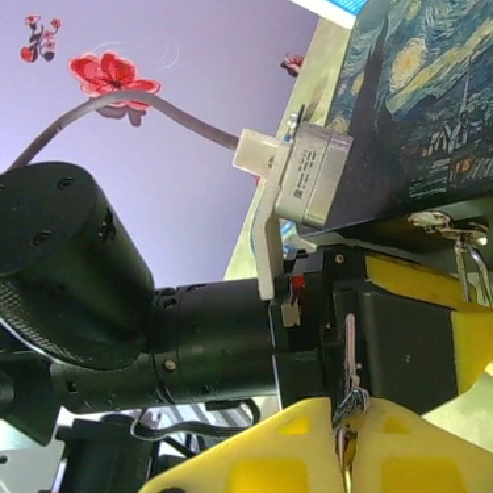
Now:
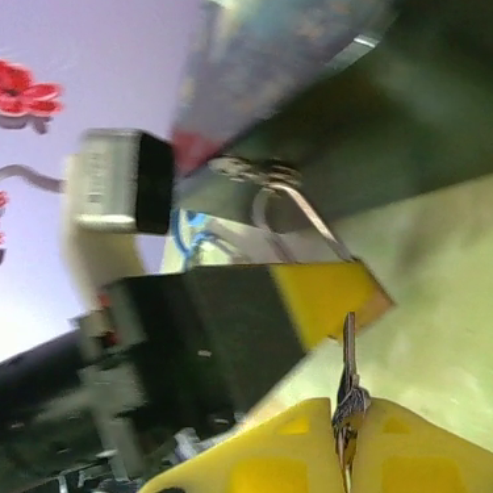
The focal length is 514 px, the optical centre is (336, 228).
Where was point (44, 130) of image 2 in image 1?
[138, 123]
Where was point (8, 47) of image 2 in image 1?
[119, 42]
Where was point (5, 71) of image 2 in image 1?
[113, 64]
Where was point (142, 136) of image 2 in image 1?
moved
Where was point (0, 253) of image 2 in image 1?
hidden
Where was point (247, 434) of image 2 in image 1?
on the gripper
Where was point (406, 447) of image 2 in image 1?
on the gripper
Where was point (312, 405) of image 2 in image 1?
on the gripper
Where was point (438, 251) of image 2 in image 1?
out of view
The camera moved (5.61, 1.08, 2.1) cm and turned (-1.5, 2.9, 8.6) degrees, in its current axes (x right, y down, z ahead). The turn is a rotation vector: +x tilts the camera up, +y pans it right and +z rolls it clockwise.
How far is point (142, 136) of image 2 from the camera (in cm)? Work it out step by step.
Match in image 1: it moved, so can't triangulate
Estimated depth ≈ 19.9 cm
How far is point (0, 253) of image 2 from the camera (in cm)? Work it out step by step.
Match in image 1: hidden, so can't triangulate
Estimated depth ≈ 65.7 cm
